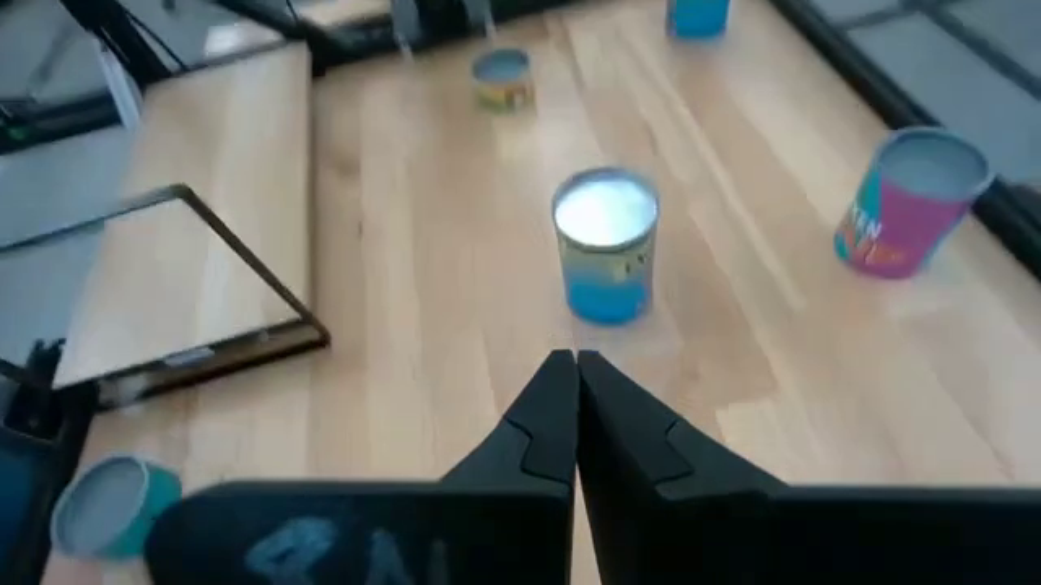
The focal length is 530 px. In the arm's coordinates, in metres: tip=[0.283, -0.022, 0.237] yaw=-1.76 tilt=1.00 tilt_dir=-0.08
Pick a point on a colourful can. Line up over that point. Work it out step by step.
Colourful can: pixel (931, 173)
Going straight down, the gripper lands at: (610, 563)
Error right in the picture ~ 0.221 m
Error up in the picture ~ 0.201 m
Picture right, in the arm's axes = (cos(yaw), sin(yaw)) = (cos(-1.76), sin(-1.76)) = (-0.188, -0.982)
Picture up, in the arm's axes = (-sin(yaw), cos(yaw)) = (0.982, -0.188)
Move = error right * picture right + error up * picture up = 0.221 * (-0.188, -0.982) + 0.201 * (0.982, -0.188) = (0.156, -0.255) m
New position = tip + move = (0.283, -0.022) + (0.156, -0.255) = (0.439, -0.277) m
Length of the move = sqrt(0.156**2 + (-0.255)**2) = 0.299 m
Lined up before the move (within 0.02 m)? 0.299 >= 0.02, so no
